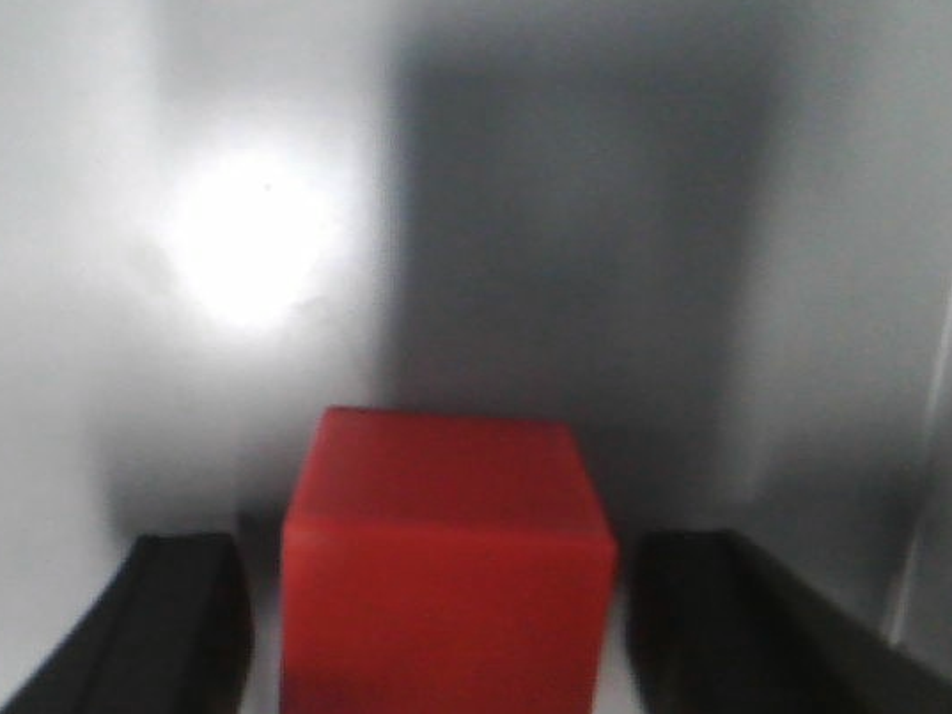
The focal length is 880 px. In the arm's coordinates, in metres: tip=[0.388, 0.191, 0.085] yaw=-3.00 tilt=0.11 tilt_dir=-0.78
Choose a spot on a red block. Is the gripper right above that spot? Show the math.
Red block: pixel (451, 553)
Where the gripper would land: (429, 579)
Offset right in the image ≈ 0.003 m
Offset up in the image ≈ 0.017 m
Image right, in the arm's axes = (cos(yaw), sin(yaw)) = (cos(-3.00), sin(-3.00)) = (-0.990, -0.141)
Image up, in the arm's axes = (-sin(yaw), cos(yaw)) = (0.141, -0.990)
Move = offset right × image right + offset up × image up = 0.003 × (-0.990, -0.141) + 0.017 × (0.141, -0.990) = (-0.001, -0.017) m
Goal = tip + move = (0.388, 0.191) + (-0.001, -0.017) = (0.387, 0.174) m
Distance to move = √((-0.001)² + (-0.017)²) = 0.017 m
Lined up (within 0.02 m)? 0.017 < 0.02, so yes
